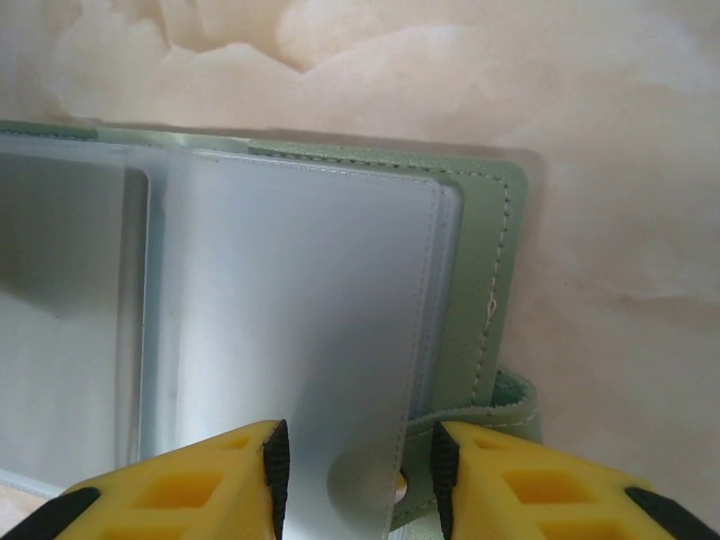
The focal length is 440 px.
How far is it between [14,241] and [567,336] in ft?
0.44

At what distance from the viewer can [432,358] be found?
0.09 m

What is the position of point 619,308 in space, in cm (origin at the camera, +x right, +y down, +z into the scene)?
(5.1, 0.7, 8.6)

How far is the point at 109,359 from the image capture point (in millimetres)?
108

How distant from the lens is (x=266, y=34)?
0.10 metres

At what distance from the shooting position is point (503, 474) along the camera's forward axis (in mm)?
68

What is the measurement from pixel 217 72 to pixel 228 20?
11mm

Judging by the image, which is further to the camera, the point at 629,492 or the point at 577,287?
the point at 577,287

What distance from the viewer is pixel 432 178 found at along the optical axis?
0.09 m

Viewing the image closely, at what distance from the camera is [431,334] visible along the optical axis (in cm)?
8.8

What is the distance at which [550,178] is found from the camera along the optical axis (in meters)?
0.09

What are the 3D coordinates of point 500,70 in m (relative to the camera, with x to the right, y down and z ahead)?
(0.027, -0.040, 0.086)

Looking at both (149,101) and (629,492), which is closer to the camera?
(629,492)

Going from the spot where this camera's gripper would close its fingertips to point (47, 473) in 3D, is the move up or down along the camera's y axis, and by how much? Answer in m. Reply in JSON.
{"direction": "down", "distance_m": 0.019}

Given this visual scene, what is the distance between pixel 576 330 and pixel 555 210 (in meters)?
0.02

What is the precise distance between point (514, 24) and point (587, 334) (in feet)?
0.20

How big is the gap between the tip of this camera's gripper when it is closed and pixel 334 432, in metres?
0.006

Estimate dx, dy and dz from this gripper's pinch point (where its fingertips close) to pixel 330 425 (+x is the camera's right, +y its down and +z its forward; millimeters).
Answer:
(-7, -3, 2)

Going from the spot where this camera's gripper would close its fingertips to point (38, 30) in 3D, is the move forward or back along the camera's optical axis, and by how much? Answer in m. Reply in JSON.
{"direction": "forward", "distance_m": 0.018}

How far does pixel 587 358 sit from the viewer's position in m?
0.09

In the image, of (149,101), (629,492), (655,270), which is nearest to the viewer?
(629,492)

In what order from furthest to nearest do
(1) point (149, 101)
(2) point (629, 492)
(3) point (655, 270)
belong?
(1) point (149, 101) → (3) point (655, 270) → (2) point (629, 492)

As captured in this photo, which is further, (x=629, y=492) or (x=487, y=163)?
(x=487, y=163)

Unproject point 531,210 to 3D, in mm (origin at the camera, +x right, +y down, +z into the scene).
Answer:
(34, -13, 87)

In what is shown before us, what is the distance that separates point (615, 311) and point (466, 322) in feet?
0.10

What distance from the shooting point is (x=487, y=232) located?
0.09m

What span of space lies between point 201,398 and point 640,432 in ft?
0.31
